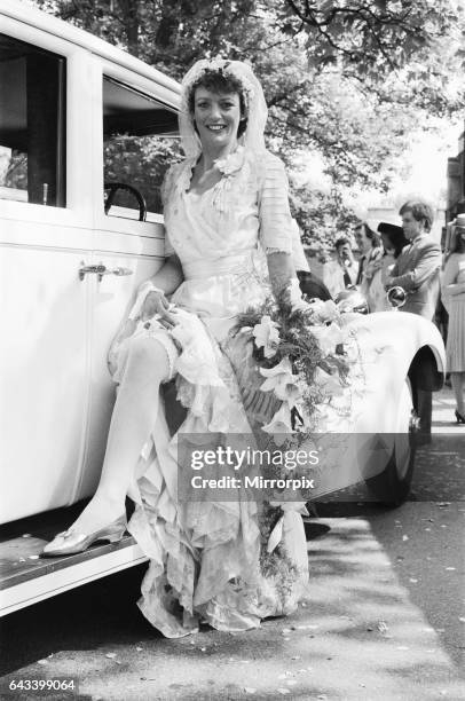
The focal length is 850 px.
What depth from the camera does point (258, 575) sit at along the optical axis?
3.24 metres

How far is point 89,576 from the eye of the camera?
8.99 ft

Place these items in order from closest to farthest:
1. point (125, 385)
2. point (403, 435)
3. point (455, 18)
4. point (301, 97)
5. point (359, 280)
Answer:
point (125, 385) → point (403, 435) → point (455, 18) → point (359, 280) → point (301, 97)

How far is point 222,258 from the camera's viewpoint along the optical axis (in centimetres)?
338

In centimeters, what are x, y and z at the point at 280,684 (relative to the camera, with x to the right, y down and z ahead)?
(15, 107, 272)

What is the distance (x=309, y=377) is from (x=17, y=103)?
4.63 ft

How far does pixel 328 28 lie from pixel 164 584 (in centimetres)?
662

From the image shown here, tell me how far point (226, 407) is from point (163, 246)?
0.79 meters

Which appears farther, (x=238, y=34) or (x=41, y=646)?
(x=238, y=34)

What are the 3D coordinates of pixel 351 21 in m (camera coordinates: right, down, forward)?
(1.13, -3.13, 8.09)

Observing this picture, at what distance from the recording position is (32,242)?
278 centimetres

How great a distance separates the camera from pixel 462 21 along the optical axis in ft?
30.0

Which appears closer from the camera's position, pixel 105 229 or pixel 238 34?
pixel 105 229

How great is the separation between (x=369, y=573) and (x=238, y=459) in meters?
1.14

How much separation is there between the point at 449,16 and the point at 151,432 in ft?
22.3

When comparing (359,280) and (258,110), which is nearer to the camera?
(258,110)

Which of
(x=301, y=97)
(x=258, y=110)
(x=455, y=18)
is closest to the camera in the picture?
(x=258, y=110)

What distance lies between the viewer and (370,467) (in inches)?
175

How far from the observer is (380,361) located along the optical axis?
4.49 metres

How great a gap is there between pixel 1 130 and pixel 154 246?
0.74m

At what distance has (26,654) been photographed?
2.95m

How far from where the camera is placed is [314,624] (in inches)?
128

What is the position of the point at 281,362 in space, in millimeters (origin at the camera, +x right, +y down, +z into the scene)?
(176, 43, 3072)
